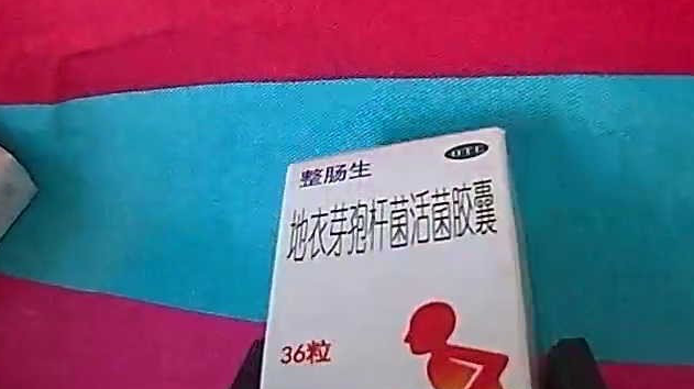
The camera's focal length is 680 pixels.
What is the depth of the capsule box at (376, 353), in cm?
10.8
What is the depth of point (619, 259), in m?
0.135
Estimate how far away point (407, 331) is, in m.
0.104
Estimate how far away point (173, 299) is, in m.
0.180
